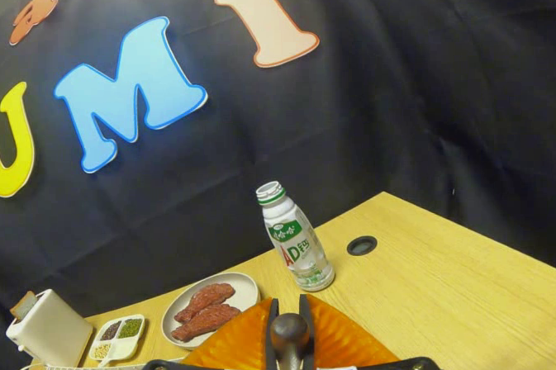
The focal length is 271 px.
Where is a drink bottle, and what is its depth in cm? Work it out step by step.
Position in the image: (296, 238)
Endpoints: (274, 246), (312, 226)
Apparent size = √((312 − 274)² + (246 − 226)²) = 43 px
Actual size ≈ 5.9 cm
Distance = focal length × actual size ÷ apparent size = 271 × 5.9 ÷ 43 = 37.2 cm
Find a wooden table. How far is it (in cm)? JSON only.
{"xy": [481, 313], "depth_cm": 21.2}
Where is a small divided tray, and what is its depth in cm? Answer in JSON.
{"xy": [118, 337], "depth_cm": 39.8}
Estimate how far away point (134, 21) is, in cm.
46.2
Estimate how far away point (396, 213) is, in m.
0.53
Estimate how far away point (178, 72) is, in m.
0.52
